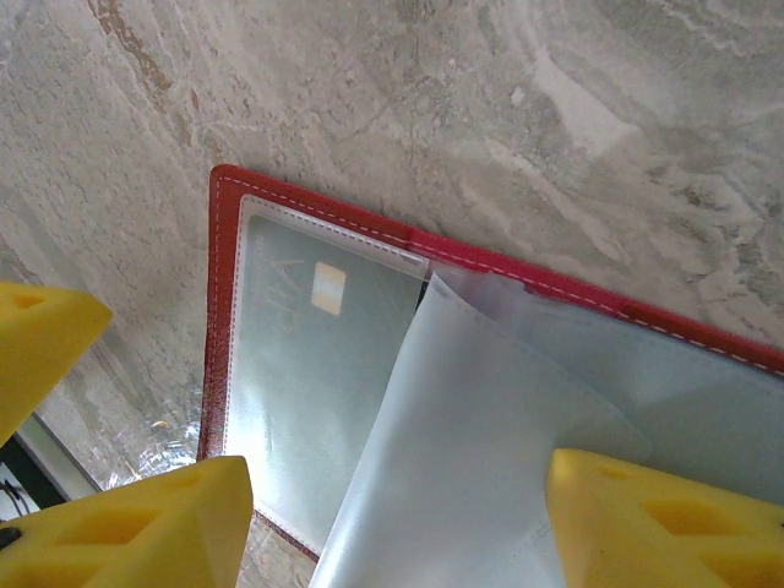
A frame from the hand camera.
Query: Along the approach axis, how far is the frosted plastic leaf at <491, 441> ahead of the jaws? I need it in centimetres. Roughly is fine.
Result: 1
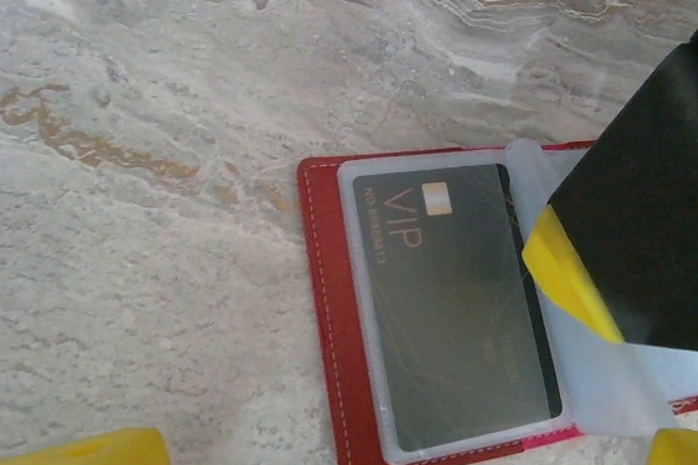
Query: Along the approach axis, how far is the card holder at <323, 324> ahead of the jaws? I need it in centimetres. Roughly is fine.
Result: 6
